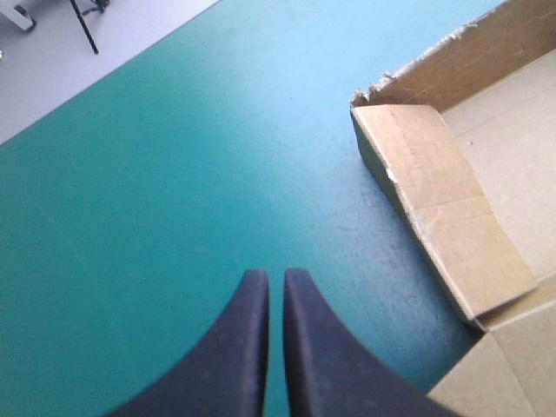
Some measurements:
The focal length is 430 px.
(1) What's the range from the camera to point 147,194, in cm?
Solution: 49.8 cm
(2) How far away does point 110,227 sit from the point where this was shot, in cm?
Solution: 50.1 cm
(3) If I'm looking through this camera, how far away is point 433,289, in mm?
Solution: 378 mm
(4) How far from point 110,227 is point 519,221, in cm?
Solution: 41.9 cm
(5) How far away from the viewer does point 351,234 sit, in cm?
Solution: 41.4 cm
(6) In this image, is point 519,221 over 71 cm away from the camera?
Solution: no
